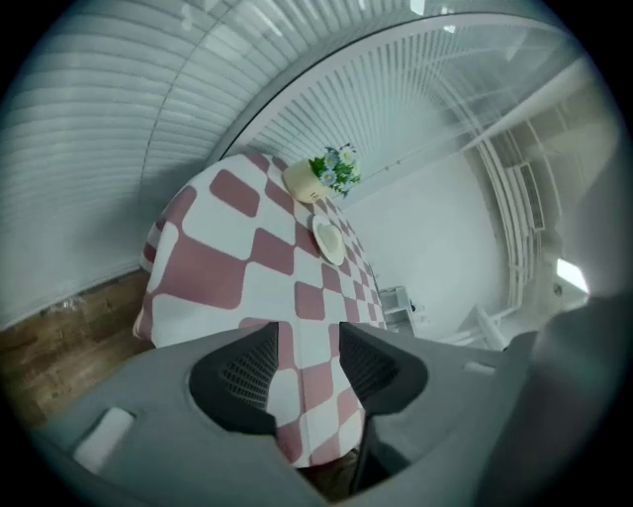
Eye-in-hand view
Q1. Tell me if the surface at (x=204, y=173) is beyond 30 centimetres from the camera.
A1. No

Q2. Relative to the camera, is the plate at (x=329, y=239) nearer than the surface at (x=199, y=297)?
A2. No

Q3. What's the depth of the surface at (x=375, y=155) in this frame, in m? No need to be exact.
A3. 0.76 metres

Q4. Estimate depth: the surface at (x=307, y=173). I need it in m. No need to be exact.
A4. 0.33 metres

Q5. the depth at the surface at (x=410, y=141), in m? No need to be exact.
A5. 0.70 metres

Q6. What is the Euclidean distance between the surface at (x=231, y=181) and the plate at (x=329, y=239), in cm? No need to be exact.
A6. 26 centimetres

